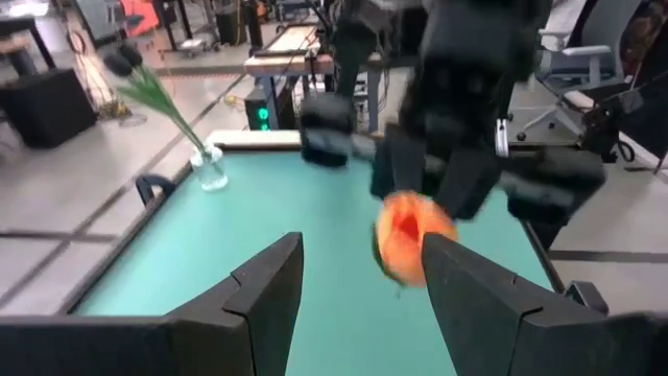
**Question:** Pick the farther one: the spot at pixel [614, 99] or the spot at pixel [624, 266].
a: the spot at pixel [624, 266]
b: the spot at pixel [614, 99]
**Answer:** a

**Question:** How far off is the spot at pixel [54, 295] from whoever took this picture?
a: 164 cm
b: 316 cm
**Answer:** a

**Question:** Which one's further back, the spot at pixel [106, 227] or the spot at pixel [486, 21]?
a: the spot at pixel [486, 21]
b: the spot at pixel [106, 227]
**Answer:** b

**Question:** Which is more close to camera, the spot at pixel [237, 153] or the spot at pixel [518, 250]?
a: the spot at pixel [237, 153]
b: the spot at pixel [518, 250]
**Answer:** b

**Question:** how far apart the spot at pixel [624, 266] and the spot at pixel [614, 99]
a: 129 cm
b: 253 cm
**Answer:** a

